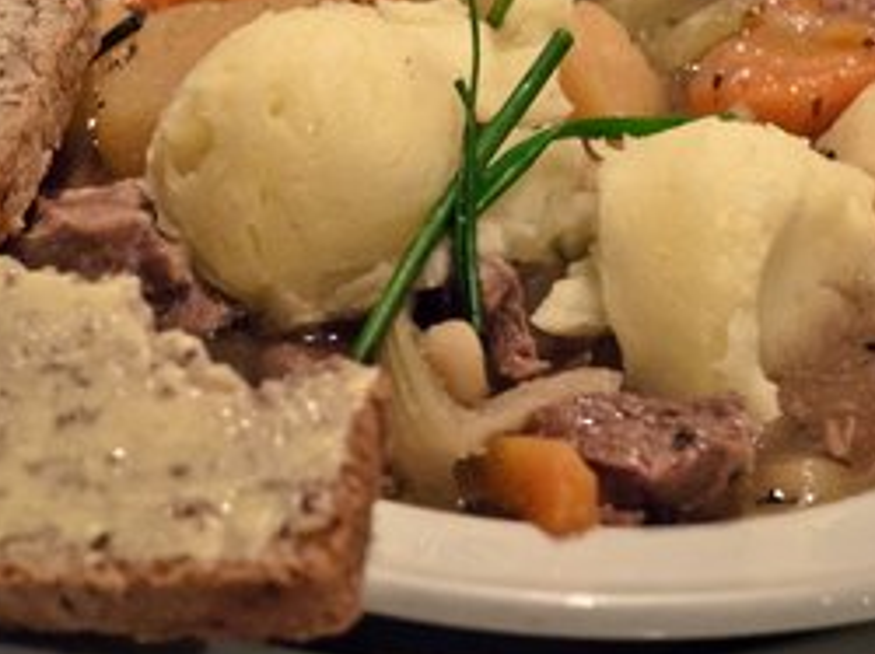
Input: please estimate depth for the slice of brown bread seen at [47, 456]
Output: 520 mm.
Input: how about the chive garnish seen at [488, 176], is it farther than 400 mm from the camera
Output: Yes.
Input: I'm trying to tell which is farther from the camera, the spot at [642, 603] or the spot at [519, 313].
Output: The spot at [519, 313].
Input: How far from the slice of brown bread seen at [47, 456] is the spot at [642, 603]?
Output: 97 mm.
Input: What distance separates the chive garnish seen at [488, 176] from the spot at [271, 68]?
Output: 44 mm.
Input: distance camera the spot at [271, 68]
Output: 594 mm.
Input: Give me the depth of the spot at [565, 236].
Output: 606 mm.
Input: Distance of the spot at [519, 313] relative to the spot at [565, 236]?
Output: 23 mm.
